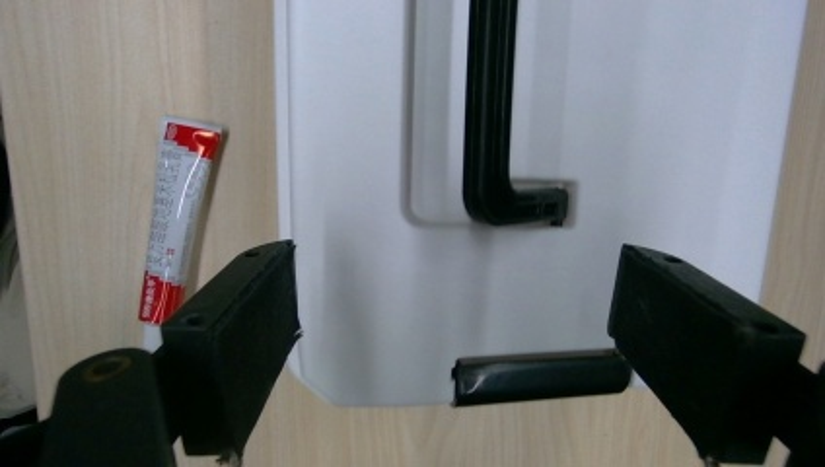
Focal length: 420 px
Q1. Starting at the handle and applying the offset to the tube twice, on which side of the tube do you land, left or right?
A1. left

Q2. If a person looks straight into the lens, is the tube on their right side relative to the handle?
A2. yes

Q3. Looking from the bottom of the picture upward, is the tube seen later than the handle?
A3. no

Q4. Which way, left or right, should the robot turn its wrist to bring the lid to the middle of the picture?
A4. right

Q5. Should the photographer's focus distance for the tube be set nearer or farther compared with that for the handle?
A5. farther

